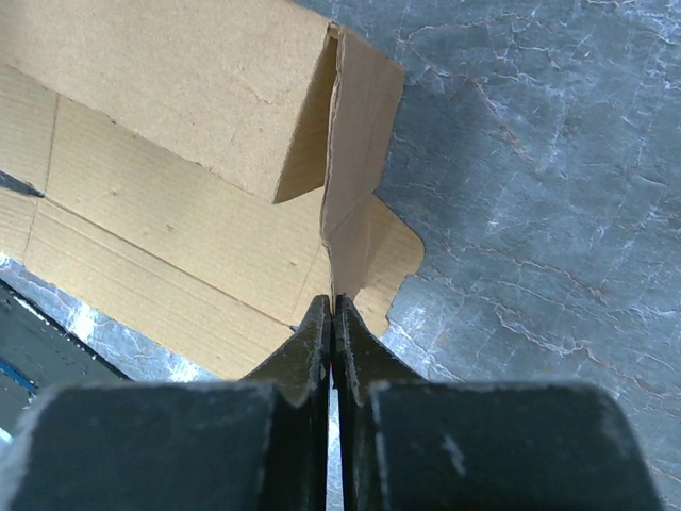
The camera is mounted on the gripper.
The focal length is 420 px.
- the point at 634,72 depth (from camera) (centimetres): 15.6
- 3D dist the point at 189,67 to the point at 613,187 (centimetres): 16.4
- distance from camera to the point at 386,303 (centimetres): 20.8
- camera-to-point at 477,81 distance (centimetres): 17.2
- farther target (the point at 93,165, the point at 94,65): point at 93,165
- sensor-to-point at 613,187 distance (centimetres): 16.8
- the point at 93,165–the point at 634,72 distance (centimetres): 26.2
